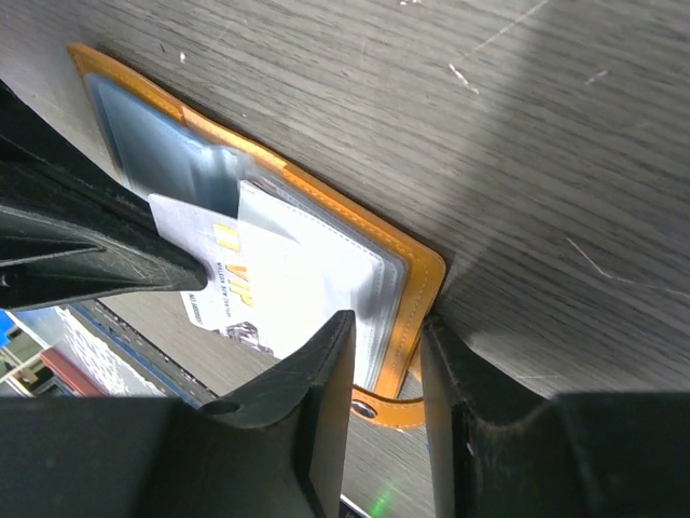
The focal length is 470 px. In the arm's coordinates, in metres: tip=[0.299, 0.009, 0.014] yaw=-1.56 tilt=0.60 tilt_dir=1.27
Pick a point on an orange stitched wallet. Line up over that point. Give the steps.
Orange stitched wallet: at (391, 412)
Spot straight below the gripper: (385, 320)
Offset right in the image ≈ -0.002 m
Offset up in the image ≈ -0.063 m
Image right, in the arm's axes = (cos(yaw), sin(yaw)) = (cos(-1.56), sin(-1.56)) = (0.011, -1.000)
Image up, in the arm's axes = (-sin(yaw), cos(yaw)) = (1.000, 0.011)
Move = offset right * image right + offset up * image up = -0.002 * (0.011, -1.000) + (-0.063) * (1.000, 0.011) = (-0.063, 0.001) m
Goal = tip + move = (0.299, 0.009) + (-0.063, 0.001) = (0.236, 0.010) m
Length of the move = sqrt((-0.063)^2 + 0.001^2) = 0.063 m
Lined up already (within 0.02 m)? 0.063 >= 0.02, so no
